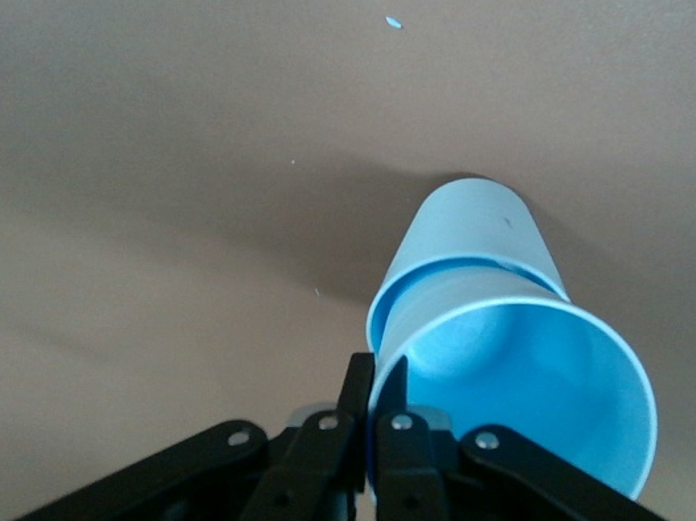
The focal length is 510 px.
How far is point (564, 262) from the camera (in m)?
0.259
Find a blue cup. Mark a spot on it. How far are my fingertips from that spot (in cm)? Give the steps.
Where the fingertips would meet: at (378, 403), depth ≈ 16.4 cm
Blue cup: at (473, 303), depth ≈ 12.6 cm
Ahead = object depth - fingertip depth = 12.6 - 16.4 = -3.8 cm
Right of the fingertips ≈ 2.6 cm
Down from the fingertips ≈ -3.9 cm
Straight-line distance = √(ahead² + right² + down²) = √((-3.8)² + 2.6² + (-3.9)²) = 6.0 cm
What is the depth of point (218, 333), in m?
0.290
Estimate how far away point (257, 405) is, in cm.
30.8
